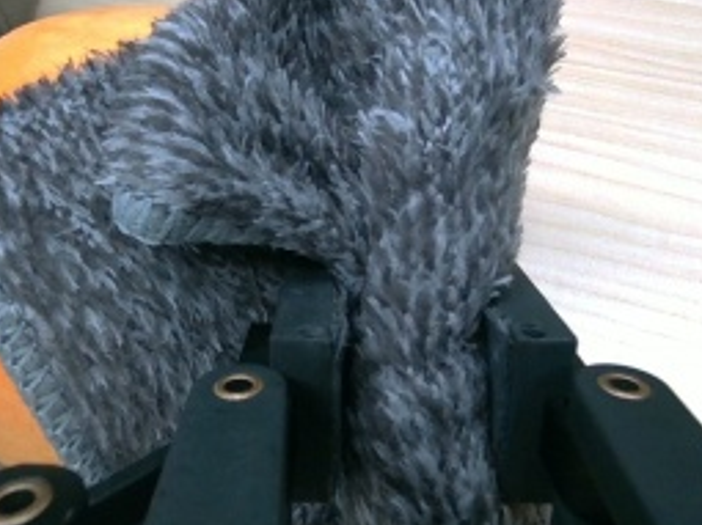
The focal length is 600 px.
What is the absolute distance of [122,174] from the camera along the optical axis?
85 millimetres

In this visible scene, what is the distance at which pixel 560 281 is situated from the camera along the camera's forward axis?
0.663 ft

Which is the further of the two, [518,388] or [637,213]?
[637,213]

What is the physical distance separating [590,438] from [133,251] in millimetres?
69

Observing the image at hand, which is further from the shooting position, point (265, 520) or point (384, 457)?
point (384, 457)

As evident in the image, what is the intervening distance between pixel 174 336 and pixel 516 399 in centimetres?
5.2

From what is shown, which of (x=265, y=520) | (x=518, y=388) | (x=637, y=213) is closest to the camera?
(x=265, y=520)

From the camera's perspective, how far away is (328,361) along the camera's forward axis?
0.07m

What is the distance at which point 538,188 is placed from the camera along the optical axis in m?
0.22

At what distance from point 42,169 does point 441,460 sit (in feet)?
0.24

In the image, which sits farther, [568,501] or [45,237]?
[45,237]

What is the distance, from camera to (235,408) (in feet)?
0.22

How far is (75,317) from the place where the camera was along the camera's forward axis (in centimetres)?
9.2

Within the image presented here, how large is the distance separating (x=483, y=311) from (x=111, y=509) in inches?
2.07

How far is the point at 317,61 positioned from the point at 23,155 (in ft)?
0.16

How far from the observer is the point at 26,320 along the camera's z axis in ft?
0.30

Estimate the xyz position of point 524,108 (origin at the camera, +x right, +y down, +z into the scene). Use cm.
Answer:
(2.6, -2.3, 8.9)

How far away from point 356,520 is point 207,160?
0.177 feet

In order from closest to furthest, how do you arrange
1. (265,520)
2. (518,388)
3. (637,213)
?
1. (265,520)
2. (518,388)
3. (637,213)

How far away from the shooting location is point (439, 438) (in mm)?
78

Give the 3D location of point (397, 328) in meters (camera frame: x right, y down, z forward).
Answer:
(0.006, 0.009, 0.081)

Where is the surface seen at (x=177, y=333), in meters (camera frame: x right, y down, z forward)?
(-0.027, 0.011, 0.094)

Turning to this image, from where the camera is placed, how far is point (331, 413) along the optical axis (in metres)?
0.08
